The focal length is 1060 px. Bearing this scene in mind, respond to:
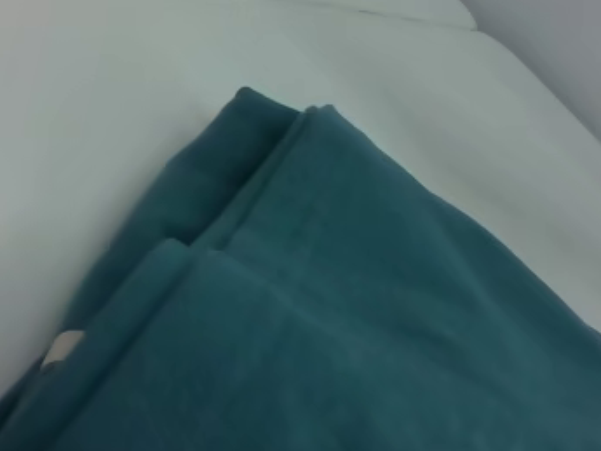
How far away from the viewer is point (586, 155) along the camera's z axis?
0.682 metres

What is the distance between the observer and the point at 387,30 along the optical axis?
0.613 metres

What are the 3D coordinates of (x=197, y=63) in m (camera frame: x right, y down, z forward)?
(-0.041, -0.065, 0.424)

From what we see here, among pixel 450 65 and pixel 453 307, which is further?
pixel 450 65

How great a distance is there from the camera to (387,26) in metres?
0.618

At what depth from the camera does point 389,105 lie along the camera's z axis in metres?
0.530

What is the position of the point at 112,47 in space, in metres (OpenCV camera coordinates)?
(-0.069, -0.066, 0.388)

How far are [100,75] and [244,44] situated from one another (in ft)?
0.374

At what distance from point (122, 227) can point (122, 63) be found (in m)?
0.096

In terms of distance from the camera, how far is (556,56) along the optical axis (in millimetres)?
737

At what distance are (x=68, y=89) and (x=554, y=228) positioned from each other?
29.1cm

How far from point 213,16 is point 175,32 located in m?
0.041

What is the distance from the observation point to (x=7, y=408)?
0.234 m

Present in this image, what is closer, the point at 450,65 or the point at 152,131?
the point at 152,131

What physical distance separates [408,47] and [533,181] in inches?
4.11

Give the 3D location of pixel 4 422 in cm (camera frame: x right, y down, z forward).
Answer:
(-6.5, 4.3, 22.9)

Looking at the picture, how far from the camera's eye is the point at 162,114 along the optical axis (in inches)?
14.83

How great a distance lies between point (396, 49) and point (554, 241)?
14.2cm

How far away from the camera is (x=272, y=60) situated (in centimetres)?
47.8

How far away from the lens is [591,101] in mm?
726
